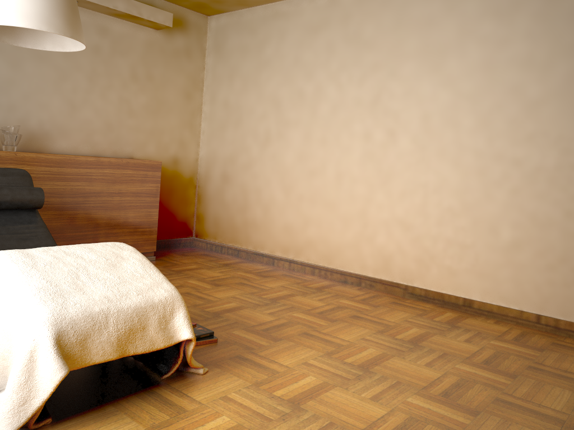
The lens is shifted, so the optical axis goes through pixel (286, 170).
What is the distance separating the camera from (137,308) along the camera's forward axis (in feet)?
6.23

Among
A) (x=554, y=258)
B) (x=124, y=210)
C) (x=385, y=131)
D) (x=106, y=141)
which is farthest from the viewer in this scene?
(x=106, y=141)

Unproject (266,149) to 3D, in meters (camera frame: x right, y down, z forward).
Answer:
(-0.19, -0.20, 4.70)

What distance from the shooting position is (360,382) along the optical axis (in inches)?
85.7

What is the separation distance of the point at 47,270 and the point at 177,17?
367cm

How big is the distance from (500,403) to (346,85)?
2.71m

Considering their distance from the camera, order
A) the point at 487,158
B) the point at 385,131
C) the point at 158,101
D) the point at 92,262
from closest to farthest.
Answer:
the point at 92,262
the point at 487,158
the point at 385,131
the point at 158,101

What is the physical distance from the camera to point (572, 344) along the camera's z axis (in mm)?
2902

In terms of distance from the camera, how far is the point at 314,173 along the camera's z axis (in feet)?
14.2

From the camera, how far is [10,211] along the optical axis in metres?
2.84

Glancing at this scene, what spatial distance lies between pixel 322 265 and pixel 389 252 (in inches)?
26.2

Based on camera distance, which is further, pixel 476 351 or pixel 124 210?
pixel 124 210

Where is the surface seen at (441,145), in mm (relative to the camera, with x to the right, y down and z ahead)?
(1122, -179, 3596)

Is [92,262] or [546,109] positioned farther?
[546,109]

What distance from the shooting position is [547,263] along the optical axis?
3120mm

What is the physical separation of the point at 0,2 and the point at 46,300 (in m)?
1.21

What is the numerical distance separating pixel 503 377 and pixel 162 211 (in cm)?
355

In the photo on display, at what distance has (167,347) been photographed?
1.95 metres

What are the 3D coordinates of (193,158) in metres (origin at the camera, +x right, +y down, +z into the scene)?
(-0.99, -0.13, 5.26)

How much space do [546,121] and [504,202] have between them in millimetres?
583

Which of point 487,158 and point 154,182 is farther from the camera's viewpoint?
point 154,182

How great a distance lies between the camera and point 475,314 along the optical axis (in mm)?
3384

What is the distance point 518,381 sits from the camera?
230 cm
